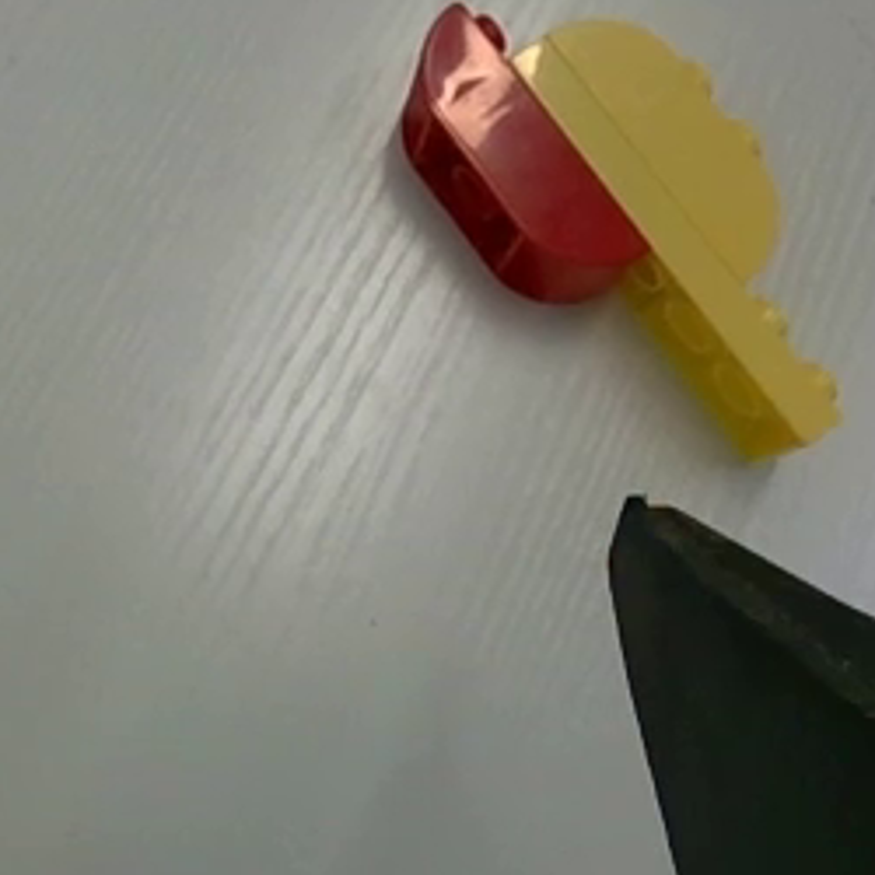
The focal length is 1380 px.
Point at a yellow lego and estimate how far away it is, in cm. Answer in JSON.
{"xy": [677, 162], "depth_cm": 26.8}
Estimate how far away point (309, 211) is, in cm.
29.6
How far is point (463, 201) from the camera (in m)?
0.29
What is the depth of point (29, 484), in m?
0.28
